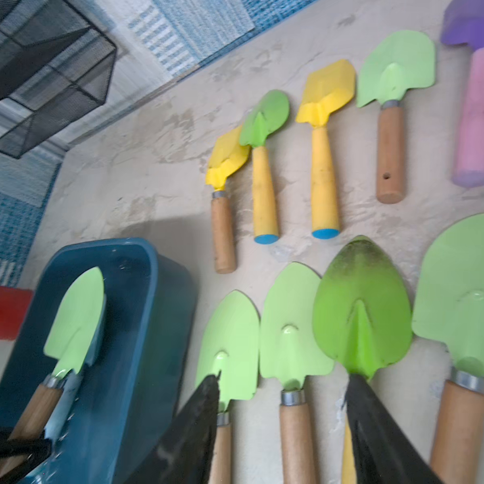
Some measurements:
In gripper-forward terms, how far away is the pale green blade at 482,305 from the tips?
=> Depth-wise, along the approach, the pale green blade at 482,305 lies in front of the fingers by 76 millimeters.
Is the pale-green pointed shovel at 294,358 positioned less than 200 millimeters from the arm's fingertips? Return a boolean.
=> True
Could you work out how far sideways the hand has to go to line up with the pale green blade at 482,305?
=> In the left-right direction, the pale green blade at 482,305 is displaced from the claw by 126 millimeters to the right.
